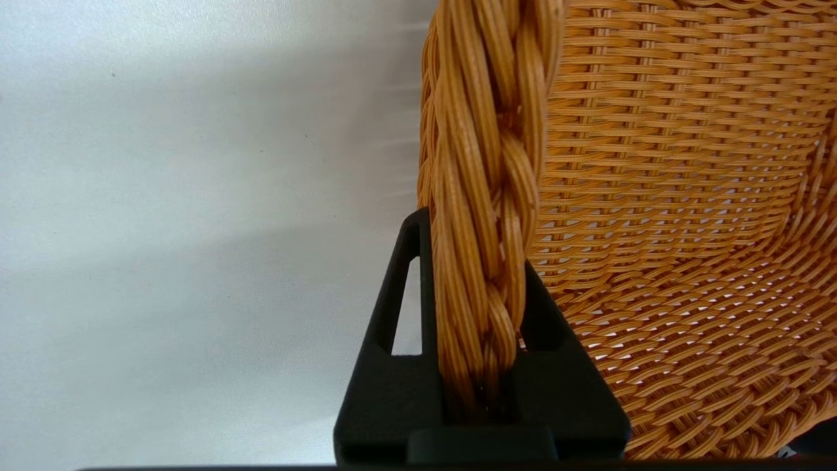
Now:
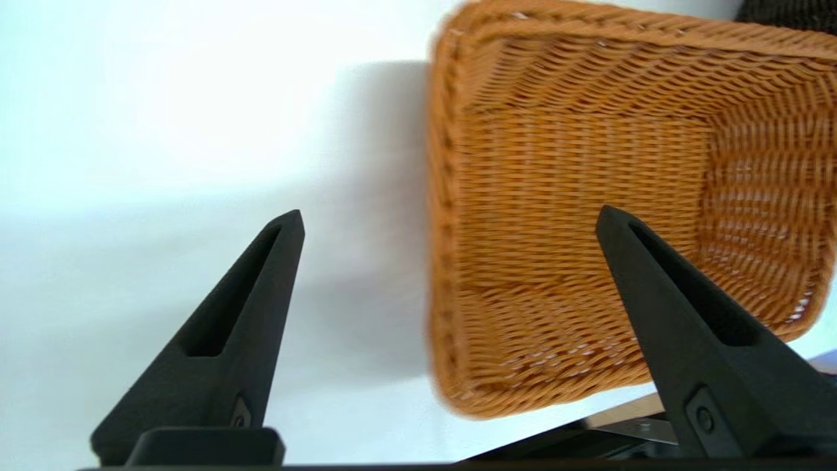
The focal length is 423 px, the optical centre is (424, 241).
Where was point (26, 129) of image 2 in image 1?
out of view
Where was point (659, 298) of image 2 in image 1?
on the gripper
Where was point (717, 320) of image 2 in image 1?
on the gripper
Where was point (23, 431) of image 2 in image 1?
out of view
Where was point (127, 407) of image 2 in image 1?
on the gripper
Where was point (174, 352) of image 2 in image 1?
on the gripper
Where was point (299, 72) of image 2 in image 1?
out of view
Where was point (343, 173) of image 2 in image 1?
[249, 90]
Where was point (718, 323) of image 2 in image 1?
on the gripper
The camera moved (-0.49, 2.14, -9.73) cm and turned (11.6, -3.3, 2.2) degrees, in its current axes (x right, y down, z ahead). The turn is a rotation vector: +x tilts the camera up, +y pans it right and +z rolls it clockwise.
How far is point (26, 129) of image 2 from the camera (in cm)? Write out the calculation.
Match in image 1: out of view, so can't triangulate
Depth ≈ 19.8 cm
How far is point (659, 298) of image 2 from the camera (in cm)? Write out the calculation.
Match in image 1: it moves with the camera, so can't triangulate
Depth ≈ 9.6 cm
